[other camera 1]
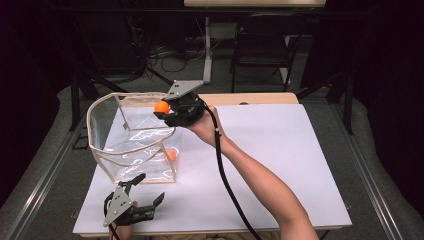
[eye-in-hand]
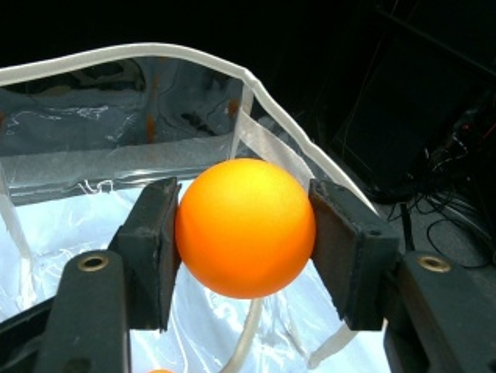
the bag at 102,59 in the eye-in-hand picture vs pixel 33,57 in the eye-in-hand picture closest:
The bag at 102,59 in the eye-in-hand picture.
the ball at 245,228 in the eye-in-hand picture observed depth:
8.4 centimetres.
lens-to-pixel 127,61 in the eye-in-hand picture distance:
28.3 centimetres.
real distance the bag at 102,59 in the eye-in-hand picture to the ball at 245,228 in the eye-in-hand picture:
23.1 centimetres.
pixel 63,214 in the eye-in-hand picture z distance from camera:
37.9 centimetres.
